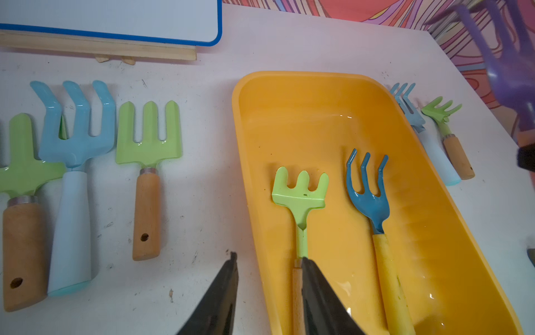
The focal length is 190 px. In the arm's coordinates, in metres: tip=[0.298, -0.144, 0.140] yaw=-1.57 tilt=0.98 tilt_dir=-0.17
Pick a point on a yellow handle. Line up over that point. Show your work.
Yellow handle: pixel (391, 282)
Going straight down, the gripper lands at: (239, 270)
Offset right in the image ≈ 0.182 m
Offset up in the image ≈ -0.013 m
Image right, in the arm's axes = (cos(yaw), sin(yaw)) = (cos(-1.57), sin(-1.57)) = (0.001, -1.000)
Image up, in the arm's axes = (-sin(yaw), cos(yaw)) = (1.000, 0.001)
Move = offset right × image right + offset up × image up = 0.182 × (0.001, -1.000) + (-0.013) × (1.000, 0.001) = (-0.013, -0.182) m
Target = tip + move = (0.298, -0.144) + (-0.013, -0.182) = (0.285, -0.326) m
Length of the move = √((-0.013)² + (-0.182)²) = 0.182 m
Lined up before the move (within 0.02 m)? 0.182 ≥ 0.02, so no
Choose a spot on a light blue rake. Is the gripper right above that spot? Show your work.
Light blue rake: pixel (72, 139)
Going straight down, the gripper lands at: (239, 270)
Offset right in the image ≈ -0.196 m
Offset up in the image ≈ 0.120 m
Image right, in the arm's axes = (cos(yaw), sin(yaw)) = (cos(-1.57), sin(-1.57)) = (0.001, -1.000)
Image up, in the arm's axes = (-sin(yaw), cos(yaw)) = (1.000, 0.001)
Move = offset right × image right + offset up × image up = -0.196 × (0.001, -1.000) + 0.120 × (1.000, 0.001) = (0.120, 0.196) m
Target = tip + move = (0.298, -0.144) + (0.120, 0.196) = (0.418, 0.052) m
Length of the move = √(0.120² + 0.196²) = 0.230 m
Lined up (within 0.02 m)? 0.230 ≥ 0.02, so no
